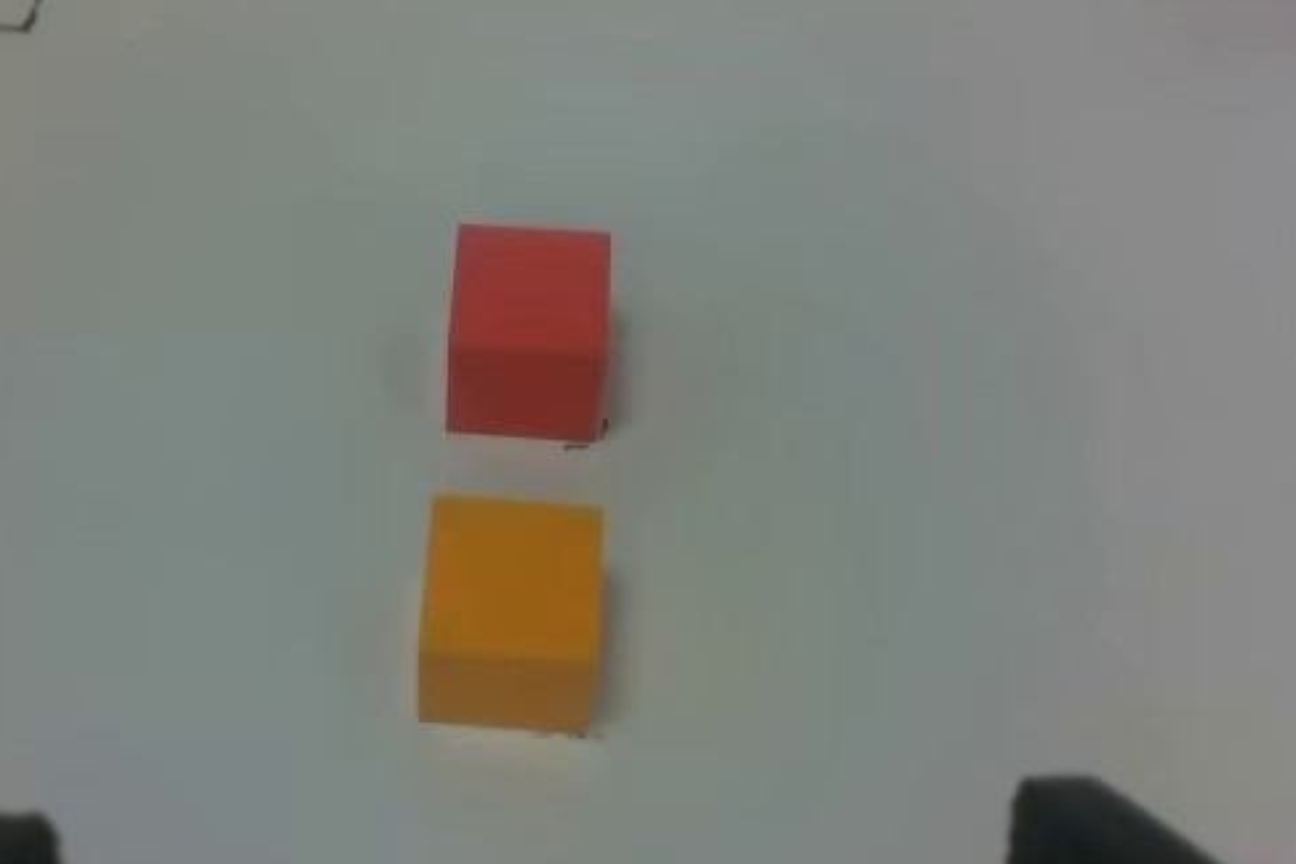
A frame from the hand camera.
- Would the loose red cube seen at x=534, y=326 go between two walls 88 millimeters apart? Return a boolean.
- True
- Give me the depth of the loose red cube seen at x=534, y=326. Measure in mm. A rough figure will do.
- 411 millimeters.
